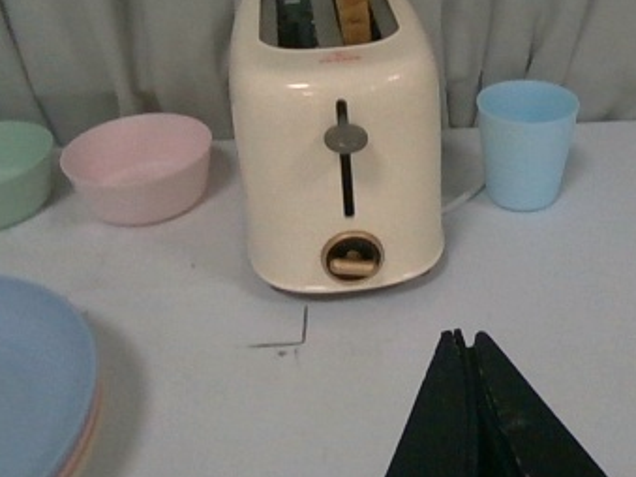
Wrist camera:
Input: camera to the surface at [608, 385] distance pls
Tell me briefly.
Output: The surface at [608, 385] appears at a camera distance of 42.3 centimeters.
Input: camera to the surface at [30, 400] distance pls
Tell me briefly.
Output: The surface at [30, 400] appears at a camera distance of 43.8 centimeters.
Input: camera to the surface at [77, 425] distance pls
Tell me briefly.
Output: The surface at [77, 425] appears at a camera distance of 37.9 centimeters.
Input: camera to the surface at [79, 213] distance pls
Tell me briefly.
Output: The surface at [79, 213] appears at a camera distance of 61.5 centimeters.
Input: camera to the surface at [453, 476] distance pls
Tell me briefly.
Output: The surface at [453, 476] appears at a camera distance of 7.4 centimeters.
